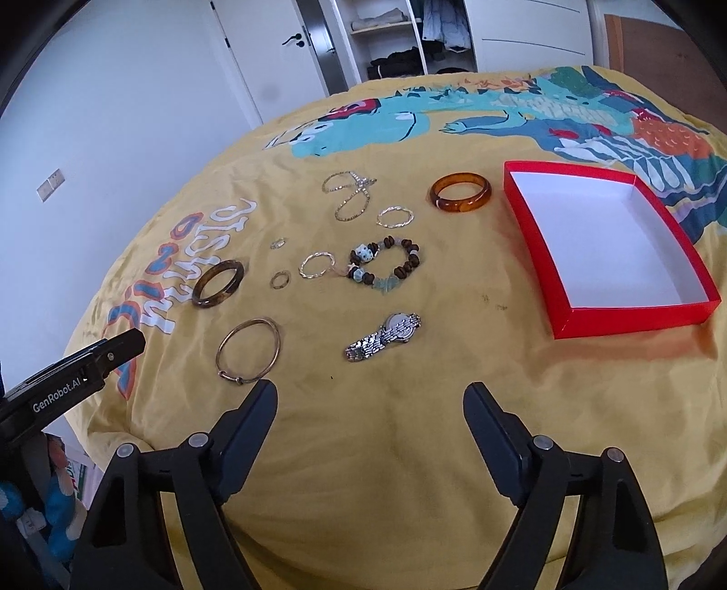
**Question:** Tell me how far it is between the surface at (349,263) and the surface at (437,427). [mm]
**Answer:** 175 millimeters

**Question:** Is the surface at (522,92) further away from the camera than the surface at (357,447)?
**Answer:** Yep

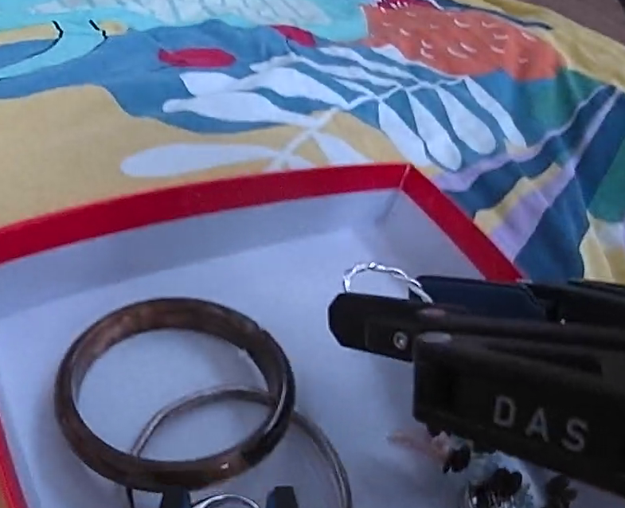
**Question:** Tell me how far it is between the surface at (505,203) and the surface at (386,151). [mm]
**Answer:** 88 millimeters

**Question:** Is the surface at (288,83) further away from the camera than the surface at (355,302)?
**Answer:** Yep

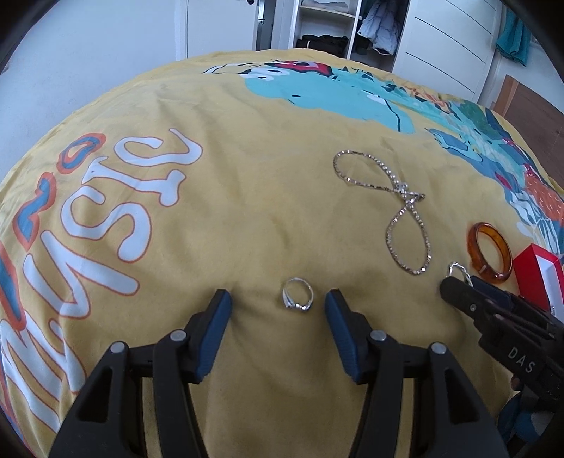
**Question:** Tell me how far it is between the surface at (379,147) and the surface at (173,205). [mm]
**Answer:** 218 millimeters

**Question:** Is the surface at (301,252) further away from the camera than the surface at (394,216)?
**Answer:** Nope

